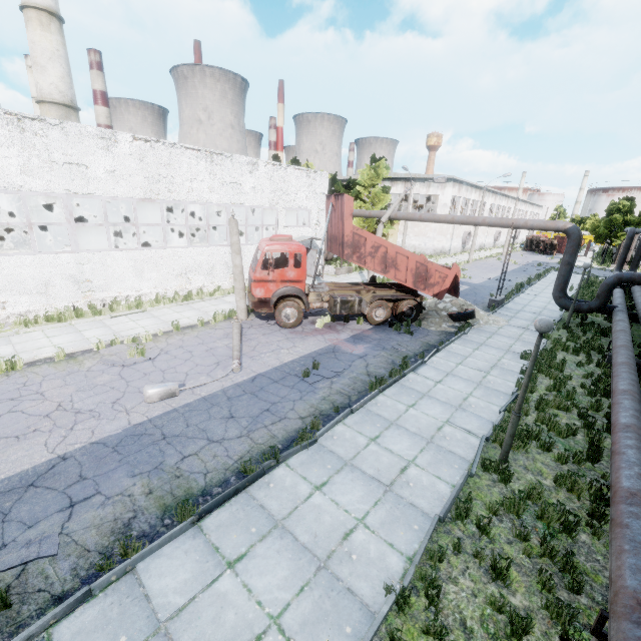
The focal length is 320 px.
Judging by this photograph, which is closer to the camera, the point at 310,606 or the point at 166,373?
the point at 310,606

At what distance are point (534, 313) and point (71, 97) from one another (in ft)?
129

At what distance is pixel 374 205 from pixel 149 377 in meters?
25.3

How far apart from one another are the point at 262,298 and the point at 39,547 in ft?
32.8

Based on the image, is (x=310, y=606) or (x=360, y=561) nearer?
(x=310, y=606)

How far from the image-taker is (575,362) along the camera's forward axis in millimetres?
12930

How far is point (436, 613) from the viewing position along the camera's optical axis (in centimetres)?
418

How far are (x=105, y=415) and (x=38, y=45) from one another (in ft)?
110

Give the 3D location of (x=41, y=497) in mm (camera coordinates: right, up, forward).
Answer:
(-5028, -3187, 5777)

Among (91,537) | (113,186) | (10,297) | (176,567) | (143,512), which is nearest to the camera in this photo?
(176,567)

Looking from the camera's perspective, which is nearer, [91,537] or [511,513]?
[91,537]

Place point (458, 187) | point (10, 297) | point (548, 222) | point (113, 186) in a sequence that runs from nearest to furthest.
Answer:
point (10, 297)
point (113, 186)
point (548, 222)
point (458, 187)

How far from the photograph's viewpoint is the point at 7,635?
396 centimetres

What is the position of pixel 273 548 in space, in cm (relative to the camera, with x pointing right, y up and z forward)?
(-75, -367, 516)

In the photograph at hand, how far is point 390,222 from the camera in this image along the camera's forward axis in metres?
29.9

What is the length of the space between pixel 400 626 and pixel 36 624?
177 inches

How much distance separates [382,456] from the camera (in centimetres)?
724

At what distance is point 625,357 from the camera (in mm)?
10328

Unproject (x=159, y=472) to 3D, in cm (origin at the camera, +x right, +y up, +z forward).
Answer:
(-324, -306, 646)

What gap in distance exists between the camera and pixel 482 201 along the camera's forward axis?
3781 cm

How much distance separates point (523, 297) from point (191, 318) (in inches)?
886

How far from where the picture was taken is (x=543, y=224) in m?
17.5

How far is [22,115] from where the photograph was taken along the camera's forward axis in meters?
12.1
